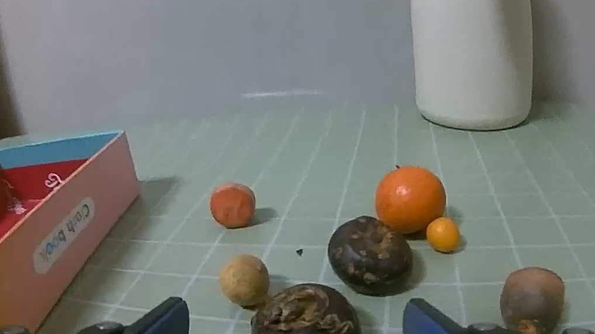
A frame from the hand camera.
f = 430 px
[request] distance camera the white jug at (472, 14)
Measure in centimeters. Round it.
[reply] ~35 centimeters
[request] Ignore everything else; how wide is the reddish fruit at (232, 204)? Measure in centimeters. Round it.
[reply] ~3 centimeters
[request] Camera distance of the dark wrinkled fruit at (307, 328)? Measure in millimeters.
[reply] ~167 millimeters
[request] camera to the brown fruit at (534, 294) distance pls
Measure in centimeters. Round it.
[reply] ~16 centimeters
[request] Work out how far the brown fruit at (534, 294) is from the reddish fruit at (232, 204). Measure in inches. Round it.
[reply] ~8 inches
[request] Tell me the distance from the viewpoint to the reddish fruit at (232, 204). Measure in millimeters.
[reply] ~283 millimeters
